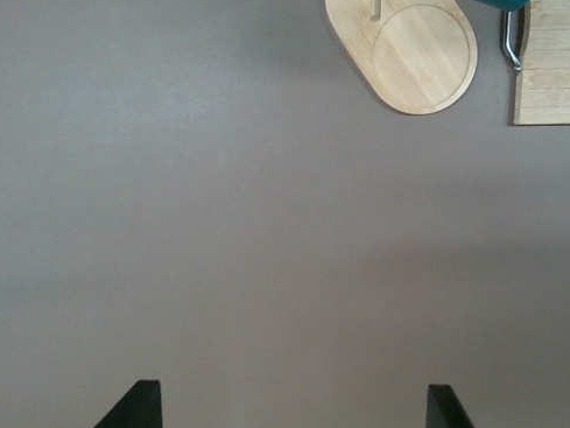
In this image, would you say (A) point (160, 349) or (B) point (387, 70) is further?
(A) point (160, 349)

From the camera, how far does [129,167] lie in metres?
0.609

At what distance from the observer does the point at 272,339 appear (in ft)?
2.078

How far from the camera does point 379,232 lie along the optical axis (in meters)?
0.598

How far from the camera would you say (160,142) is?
60.1cm

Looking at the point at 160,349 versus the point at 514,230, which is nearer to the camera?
the point at 514,230

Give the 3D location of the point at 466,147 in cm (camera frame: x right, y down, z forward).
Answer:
(23.6, -8.6, 57.2)

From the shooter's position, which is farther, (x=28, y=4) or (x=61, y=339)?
(x=61, y=339)

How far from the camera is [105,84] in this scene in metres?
0.594

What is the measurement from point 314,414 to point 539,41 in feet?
1.904

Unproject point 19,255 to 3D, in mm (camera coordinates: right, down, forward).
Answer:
(-360, 58, 640)

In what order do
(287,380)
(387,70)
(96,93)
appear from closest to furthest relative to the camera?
(387,70) < (96,93) < (287,380)

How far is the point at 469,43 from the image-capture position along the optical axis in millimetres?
544

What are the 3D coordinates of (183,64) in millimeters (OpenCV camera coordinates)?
(-125, -185, 584)

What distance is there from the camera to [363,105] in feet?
1.883

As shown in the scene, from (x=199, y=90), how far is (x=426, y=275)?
38.3 centimetres

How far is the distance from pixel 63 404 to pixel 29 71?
46.2 centimetres

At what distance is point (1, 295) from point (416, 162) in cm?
59.5

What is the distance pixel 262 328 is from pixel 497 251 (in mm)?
340

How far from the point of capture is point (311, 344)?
24.80 inches

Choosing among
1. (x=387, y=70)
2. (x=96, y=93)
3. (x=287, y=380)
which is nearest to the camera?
(x=387, y=70)

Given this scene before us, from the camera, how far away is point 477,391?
0.622 m

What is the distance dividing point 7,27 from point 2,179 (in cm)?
18.7
